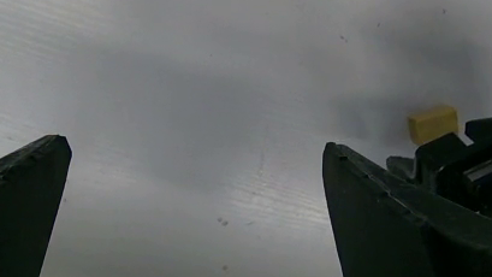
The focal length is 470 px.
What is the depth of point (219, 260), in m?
0.364
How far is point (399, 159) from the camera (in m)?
0.309
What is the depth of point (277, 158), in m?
0.349
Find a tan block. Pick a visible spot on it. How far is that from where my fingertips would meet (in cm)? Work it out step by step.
Where the fingertips would meet: at (192, 150), depth ≈ 14.9 cm
Tan block: at (437, 122), depth ≈ 34.9 cm
Ahead = object depth − fingertip depth = 34.9 − 14.9 = 20.0 cm
Right of the fingertips ≈ 17.3 cm
Down from the fingertips ≈ 0.2 cm
Straight-line distance = √(ahead² + right² + down²) = √(20.0² + 17.3² + 0.2²) = 26.4 cm
